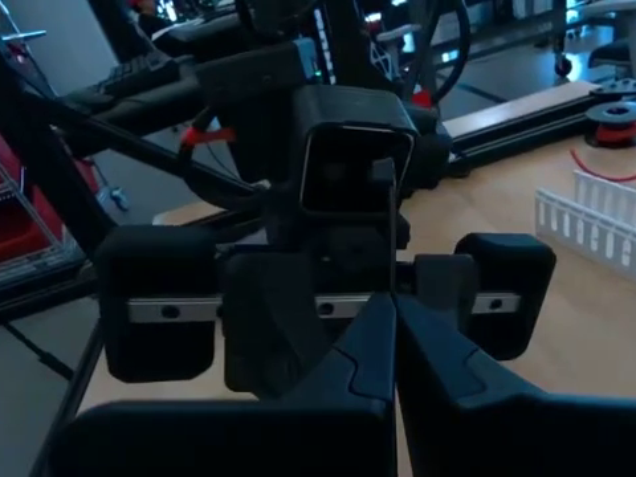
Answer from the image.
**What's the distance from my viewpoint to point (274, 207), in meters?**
0.192 meters.

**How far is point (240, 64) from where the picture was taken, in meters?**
0.206 meters.

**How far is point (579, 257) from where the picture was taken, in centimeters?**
36.5 centimeters.

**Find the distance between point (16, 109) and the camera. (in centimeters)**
43.8 centimeters.

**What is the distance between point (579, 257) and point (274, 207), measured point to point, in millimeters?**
305 millimeters.

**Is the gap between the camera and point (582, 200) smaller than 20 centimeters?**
No.

